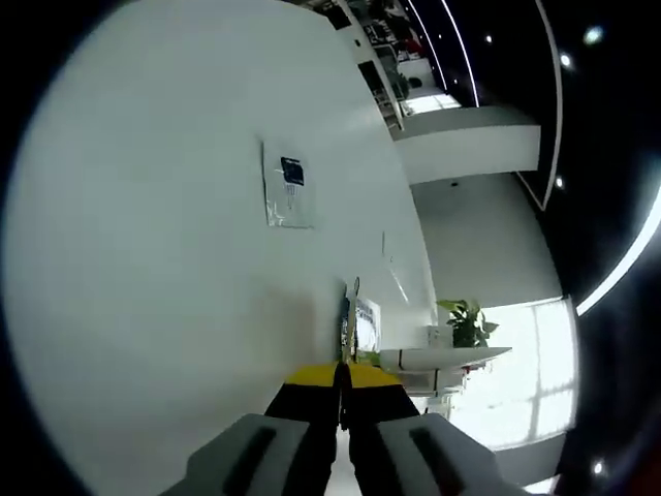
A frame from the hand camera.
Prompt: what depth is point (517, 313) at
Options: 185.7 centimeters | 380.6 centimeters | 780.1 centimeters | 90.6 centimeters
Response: 185.7 centimeters

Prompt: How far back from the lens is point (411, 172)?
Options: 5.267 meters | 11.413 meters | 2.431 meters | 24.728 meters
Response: 2.431 meters

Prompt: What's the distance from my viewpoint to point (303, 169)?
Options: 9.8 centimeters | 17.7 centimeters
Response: 17.7 centimeters

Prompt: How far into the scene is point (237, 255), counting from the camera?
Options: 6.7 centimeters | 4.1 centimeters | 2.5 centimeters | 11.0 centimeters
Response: 11.0 centimeters

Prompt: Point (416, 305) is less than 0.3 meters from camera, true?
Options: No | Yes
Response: No

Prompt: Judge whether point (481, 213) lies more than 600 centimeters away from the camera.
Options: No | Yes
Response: No

